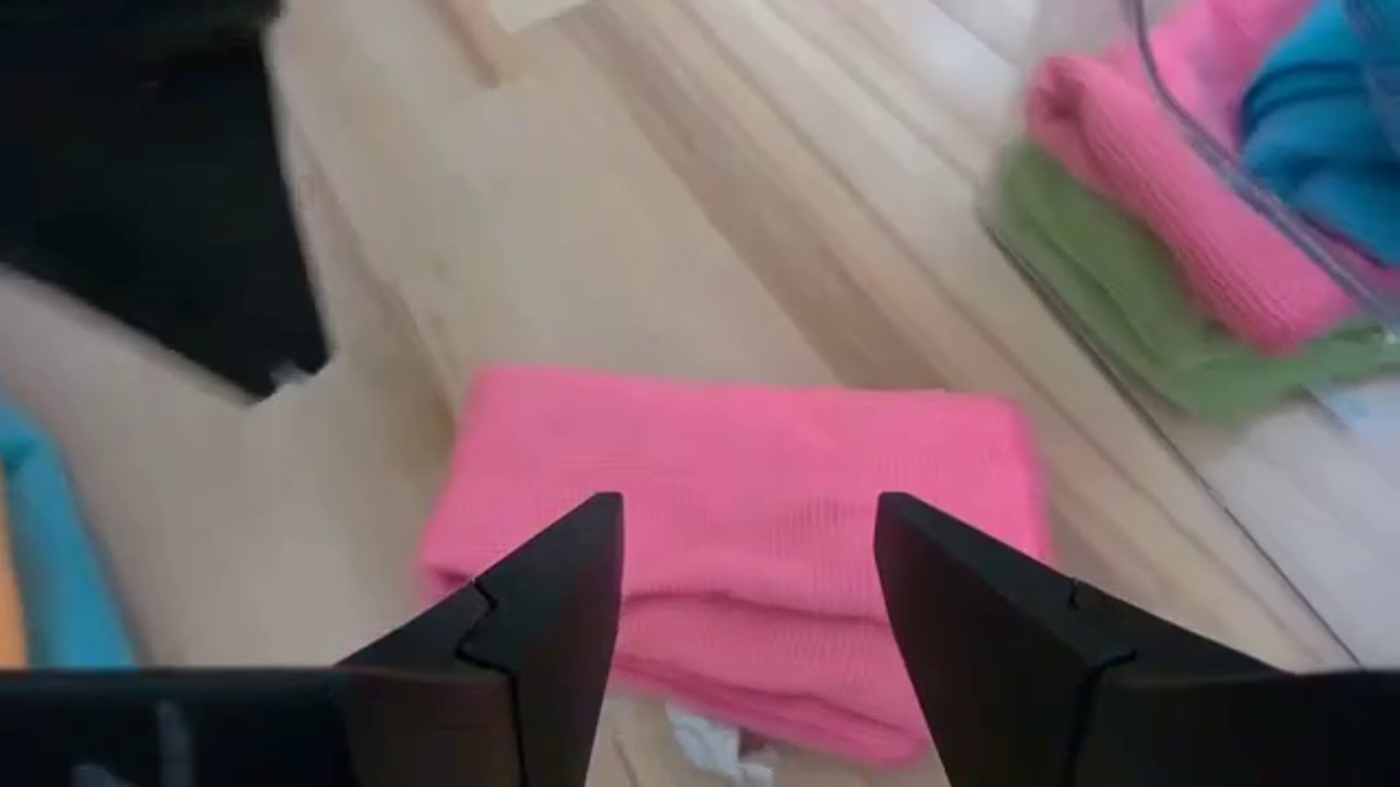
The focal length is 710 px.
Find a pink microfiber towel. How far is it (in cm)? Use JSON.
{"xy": [751, 468], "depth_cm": 17.8}
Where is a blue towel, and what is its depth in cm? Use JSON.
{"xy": [75, 630], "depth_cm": 18.8}
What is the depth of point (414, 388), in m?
0.230
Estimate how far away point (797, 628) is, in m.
0.165
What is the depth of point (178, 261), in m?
0.145
